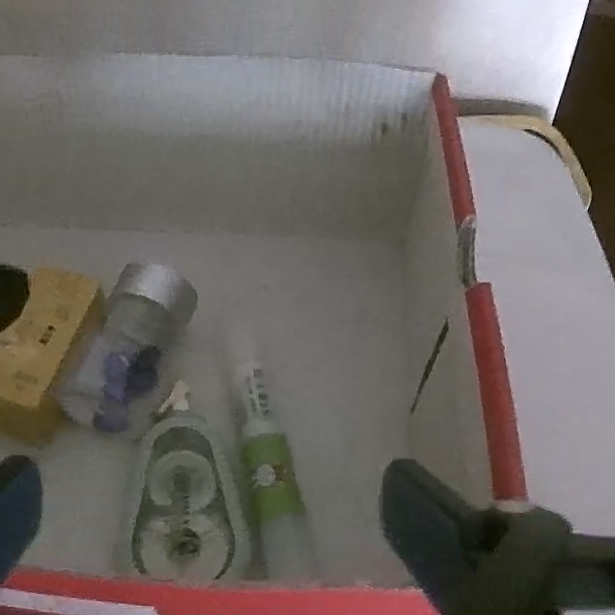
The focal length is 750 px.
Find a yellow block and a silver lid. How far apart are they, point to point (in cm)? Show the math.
Yellow block: pixel (16, 375), depth ≈ 30.0 cm
Silver lid: pixel (160, 284), depth ≈ 32.1 cm
Gap across the image ≈ 6.9 cm
Depth gap = 32.1 − 30.0 = 2.1 cm
Distance = √(gap across the image² + depth gap²) = √(6.9² + 2.1²) = 7.2 cm
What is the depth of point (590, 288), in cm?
36.3
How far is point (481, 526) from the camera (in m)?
0.096
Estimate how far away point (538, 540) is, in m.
0.084
